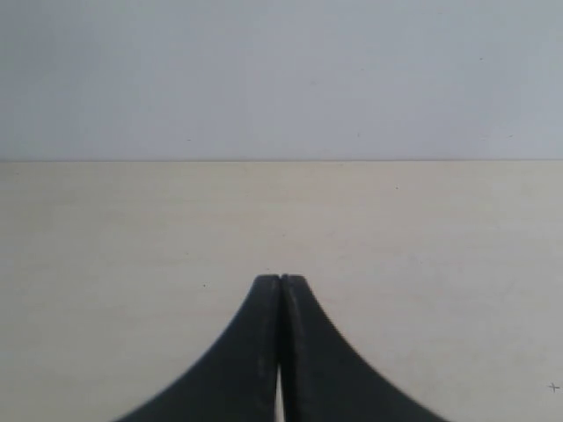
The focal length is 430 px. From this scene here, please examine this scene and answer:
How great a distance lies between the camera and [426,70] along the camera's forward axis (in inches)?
23.51

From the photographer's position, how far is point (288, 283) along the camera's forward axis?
0.11 m

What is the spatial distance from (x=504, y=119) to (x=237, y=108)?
0.40 m

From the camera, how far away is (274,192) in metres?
0.58

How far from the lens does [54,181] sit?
568 millimetres

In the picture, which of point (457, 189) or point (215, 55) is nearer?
point (215, 55)

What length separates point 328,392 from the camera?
0.216ft

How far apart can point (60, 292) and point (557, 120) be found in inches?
28.26

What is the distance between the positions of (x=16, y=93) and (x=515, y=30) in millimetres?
648

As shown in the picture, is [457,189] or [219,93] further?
[457,189]

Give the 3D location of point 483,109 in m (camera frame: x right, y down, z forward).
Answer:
(0.301, -0.122, 0.647)

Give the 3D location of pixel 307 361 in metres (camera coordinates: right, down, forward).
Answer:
(0.005, 0.030, 0.076)

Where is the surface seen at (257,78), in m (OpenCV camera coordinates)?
(-0.030, -0.150, 0.574)

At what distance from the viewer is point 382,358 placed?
38.7cm

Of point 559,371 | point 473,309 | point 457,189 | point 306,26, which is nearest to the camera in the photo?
point 559,371

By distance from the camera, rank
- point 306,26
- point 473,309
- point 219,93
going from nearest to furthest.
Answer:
point 473,309 → point 306,26 → point 219,93

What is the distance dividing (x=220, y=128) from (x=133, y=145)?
124 millimetres

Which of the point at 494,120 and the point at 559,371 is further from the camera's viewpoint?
the point at 494,120

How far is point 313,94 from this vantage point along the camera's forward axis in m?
0.60

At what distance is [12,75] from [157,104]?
170 mm

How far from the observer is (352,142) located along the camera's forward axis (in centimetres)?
65.4

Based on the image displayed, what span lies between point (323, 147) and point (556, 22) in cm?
34.6

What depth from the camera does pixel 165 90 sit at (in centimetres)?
56.8
